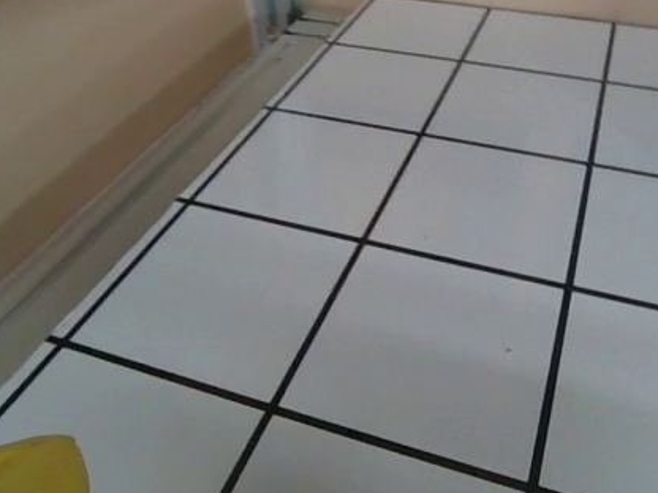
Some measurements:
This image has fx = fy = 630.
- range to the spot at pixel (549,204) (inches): 12.5
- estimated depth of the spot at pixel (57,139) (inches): 15.3
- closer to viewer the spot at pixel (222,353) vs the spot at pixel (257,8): spot at pixel (222,353)
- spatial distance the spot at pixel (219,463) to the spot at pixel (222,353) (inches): 2.0
